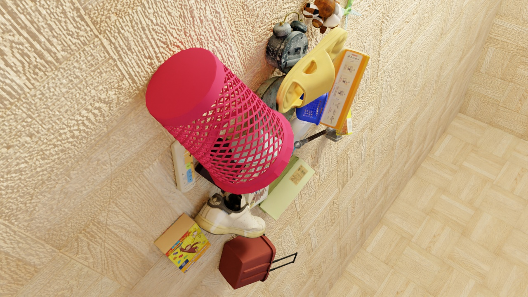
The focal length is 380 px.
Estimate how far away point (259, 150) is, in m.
0.823
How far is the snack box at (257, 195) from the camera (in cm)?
99.2
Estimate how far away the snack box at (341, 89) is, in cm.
98.9
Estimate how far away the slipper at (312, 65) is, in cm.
81.4
